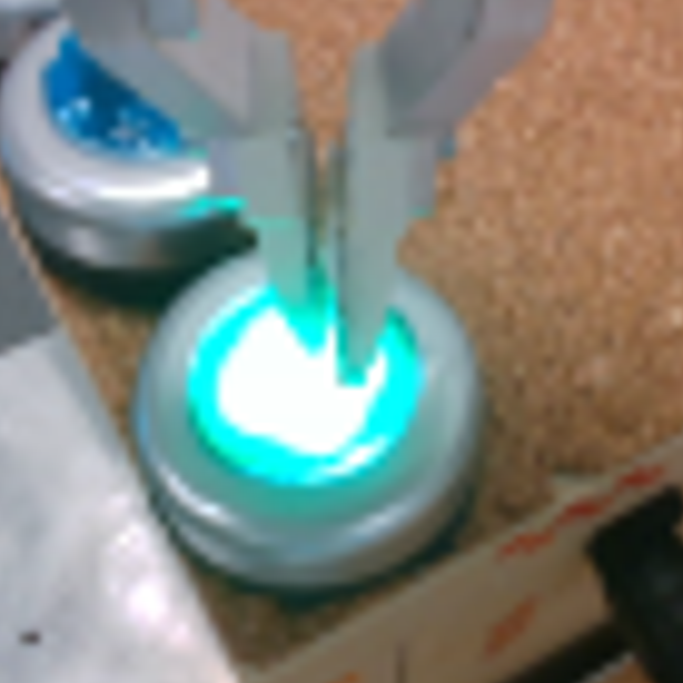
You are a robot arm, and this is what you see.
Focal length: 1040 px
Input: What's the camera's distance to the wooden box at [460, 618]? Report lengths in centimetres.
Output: Somewhere near 27.6 centimetres.
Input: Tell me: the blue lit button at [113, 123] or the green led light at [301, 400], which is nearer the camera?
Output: I'd say the green led light.
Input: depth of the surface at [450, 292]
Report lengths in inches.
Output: The depth is 9.9 inches.
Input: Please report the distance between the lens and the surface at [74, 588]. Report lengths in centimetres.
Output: Estimated at 67.2 centimetres.
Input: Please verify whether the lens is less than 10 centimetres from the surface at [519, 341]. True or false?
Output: False
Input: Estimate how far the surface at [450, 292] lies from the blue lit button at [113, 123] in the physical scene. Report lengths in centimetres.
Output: Just about 8.7 centimetres.
